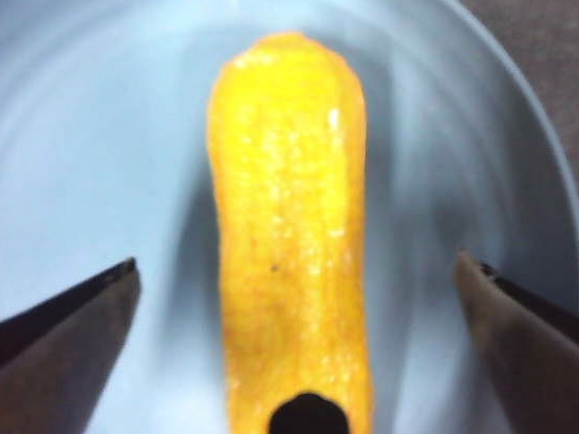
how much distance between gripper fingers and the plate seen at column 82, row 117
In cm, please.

About 8.6 centimeters.

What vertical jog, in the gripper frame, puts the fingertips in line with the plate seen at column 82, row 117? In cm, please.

Up 3.5 centimeters.

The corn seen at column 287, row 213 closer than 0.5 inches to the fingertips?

no

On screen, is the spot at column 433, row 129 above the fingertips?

Yes.

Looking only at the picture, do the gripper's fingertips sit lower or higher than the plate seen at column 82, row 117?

Lower.

